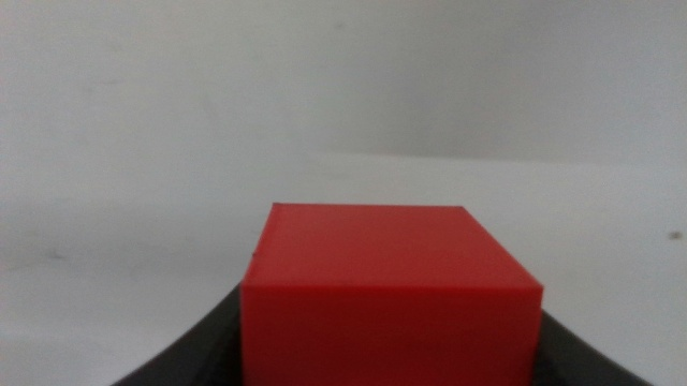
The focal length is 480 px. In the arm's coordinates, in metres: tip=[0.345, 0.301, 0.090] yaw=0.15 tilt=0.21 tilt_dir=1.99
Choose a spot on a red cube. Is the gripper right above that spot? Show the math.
Red cube: at (389, 295)
Where the gripper would land: (370, 321)
Offset right in the image ≈ 0.004 m
Offset up in the image ≈ 0.014 m
Image right, in the arm's axes = (cos(yaw), sin(yaw)) = (cos(0.15), sin(0.15)) = (0.989, 0.149)
Image up, in the arm's axes = (-sin(yaw), cos(yaw)) = (-0.149, 0.989)
Move = offset right * image right + offset up * image up = 0.004 * (0.989, 0.149) + 0.014 * (-0.149, 0.989) = (0.002, 0.014) m
Target = tip + move = (0.345, 0.301) + (0.002, 0.014) = (0.347, 0.315) m
Length of the move = sqrt(0.002^2 + 0.014^2) = 0.014 m
Lined up (within 0.02 m)? 0.014 < 0.02, so yes
